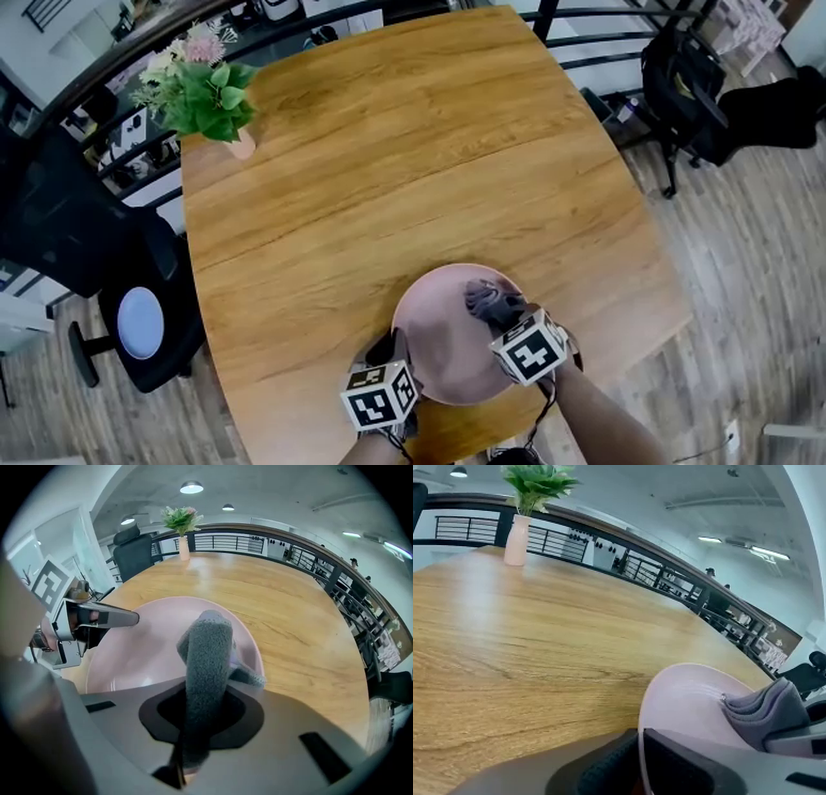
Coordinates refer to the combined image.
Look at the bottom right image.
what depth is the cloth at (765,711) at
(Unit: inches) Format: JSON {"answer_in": 5}
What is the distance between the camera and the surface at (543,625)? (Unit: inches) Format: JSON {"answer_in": 8}
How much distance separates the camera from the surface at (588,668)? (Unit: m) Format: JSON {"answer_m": 0.17}
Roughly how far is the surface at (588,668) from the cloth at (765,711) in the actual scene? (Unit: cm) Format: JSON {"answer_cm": 20}
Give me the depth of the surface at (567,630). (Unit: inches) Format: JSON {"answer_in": 9}
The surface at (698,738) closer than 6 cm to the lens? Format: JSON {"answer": false}
